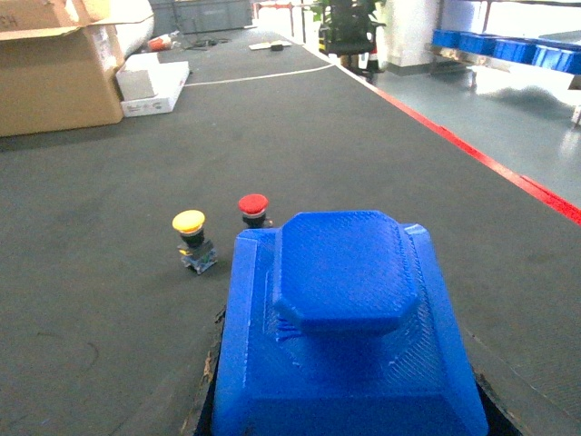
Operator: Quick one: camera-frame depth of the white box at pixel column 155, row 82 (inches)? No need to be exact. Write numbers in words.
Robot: Forty-four inches.
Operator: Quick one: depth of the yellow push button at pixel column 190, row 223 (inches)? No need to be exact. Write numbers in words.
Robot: Eighteen inches.
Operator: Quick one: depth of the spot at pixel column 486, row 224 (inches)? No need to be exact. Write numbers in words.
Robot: Twenty-one inches.
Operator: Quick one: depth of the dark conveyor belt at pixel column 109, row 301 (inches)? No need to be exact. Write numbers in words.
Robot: Eighteen inches.
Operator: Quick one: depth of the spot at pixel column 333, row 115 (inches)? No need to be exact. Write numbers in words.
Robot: Thirty-nine inches.
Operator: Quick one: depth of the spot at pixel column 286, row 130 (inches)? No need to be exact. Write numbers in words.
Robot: Thirty-six inches.
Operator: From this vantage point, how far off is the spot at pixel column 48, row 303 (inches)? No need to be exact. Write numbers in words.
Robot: Eighteen inches.
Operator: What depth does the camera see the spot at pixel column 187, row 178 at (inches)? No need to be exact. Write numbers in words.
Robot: Twenty-nine inches.
